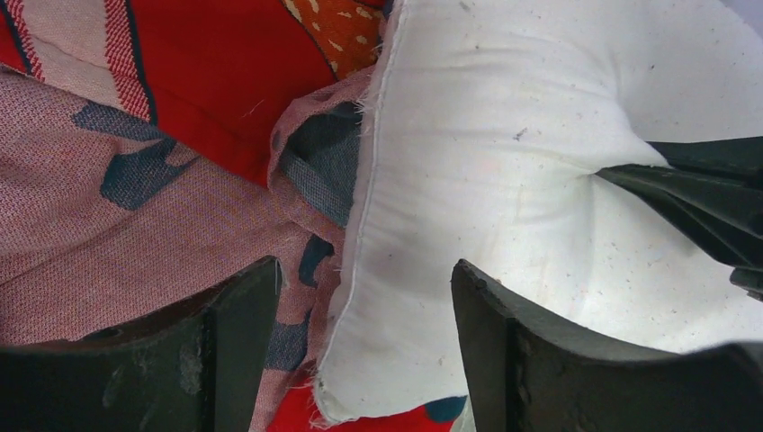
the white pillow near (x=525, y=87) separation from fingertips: 10.3 cm
